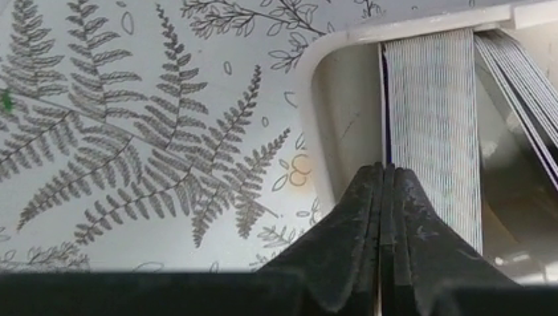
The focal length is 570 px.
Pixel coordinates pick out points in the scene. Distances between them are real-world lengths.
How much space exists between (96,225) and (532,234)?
0.171 meters

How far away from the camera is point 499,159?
0.227 meters

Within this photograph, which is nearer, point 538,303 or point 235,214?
point 538,303

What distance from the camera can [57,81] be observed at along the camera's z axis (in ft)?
0.762

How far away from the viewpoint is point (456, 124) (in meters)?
0.170

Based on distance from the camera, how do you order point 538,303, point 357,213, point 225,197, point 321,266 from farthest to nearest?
point 225,197
point 357,213
point 321,266
point 538,303

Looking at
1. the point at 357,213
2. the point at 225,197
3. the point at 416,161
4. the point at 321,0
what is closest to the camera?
the point at 357,213

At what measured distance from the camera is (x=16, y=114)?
9.29 inches

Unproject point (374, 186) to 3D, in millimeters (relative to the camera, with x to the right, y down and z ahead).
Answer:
(21, 6, 124)

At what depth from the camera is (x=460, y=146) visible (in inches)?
6.70

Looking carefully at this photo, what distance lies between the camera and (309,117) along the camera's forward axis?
18.0 centimetres

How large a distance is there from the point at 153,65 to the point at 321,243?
0.155 meters

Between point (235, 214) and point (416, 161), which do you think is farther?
point (235, 214)

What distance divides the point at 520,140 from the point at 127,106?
15.5 centimetres

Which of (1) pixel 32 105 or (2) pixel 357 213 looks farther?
(1) pixel 32 105

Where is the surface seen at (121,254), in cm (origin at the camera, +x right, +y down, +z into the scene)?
(-6.1, 3.8, 25.1)

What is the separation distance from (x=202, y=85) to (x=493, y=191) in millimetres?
126

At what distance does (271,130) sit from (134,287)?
20.2 cm

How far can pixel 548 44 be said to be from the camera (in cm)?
22.1

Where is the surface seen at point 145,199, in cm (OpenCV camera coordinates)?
(-5.2, 1.6, 24.4)

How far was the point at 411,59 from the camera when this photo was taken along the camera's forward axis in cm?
17.0

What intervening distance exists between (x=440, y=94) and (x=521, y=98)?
3.4 centimetres

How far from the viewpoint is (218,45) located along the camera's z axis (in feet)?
0.747
